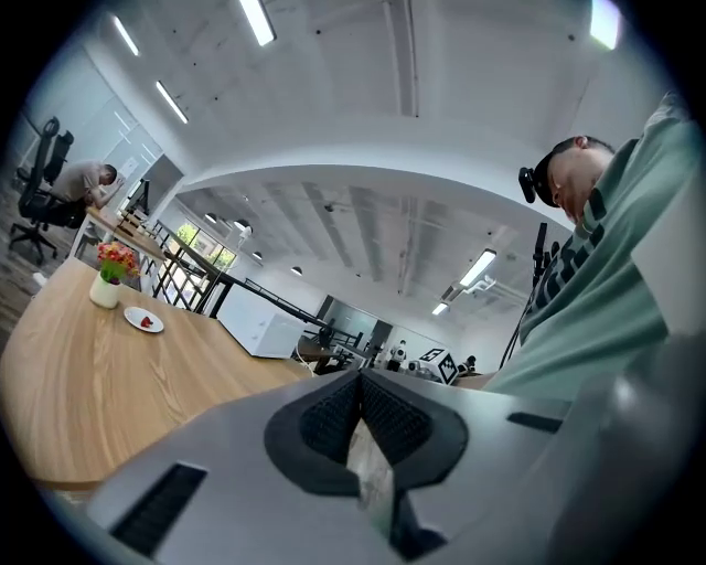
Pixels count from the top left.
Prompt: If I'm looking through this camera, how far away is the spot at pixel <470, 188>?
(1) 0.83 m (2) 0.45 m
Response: 1

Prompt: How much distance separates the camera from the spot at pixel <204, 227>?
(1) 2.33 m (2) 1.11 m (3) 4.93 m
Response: 3

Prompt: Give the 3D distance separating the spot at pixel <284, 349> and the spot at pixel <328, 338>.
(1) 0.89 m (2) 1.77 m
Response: 2

